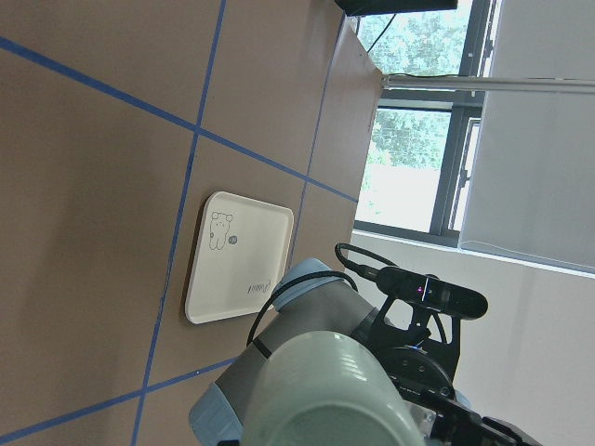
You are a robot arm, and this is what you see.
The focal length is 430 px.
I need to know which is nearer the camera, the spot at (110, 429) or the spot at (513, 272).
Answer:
The spot at (110, 429) is closer to the camera.
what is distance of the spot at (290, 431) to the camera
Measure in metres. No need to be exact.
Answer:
Around 0.13 meters.
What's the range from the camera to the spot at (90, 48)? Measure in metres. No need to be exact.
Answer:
Estimated at 0.47 meters.
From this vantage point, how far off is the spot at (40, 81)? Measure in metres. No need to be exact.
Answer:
Its depth is about 0.43 meters.
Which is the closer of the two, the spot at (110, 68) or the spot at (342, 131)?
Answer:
The spot at (110, 68) is nearer the lens.
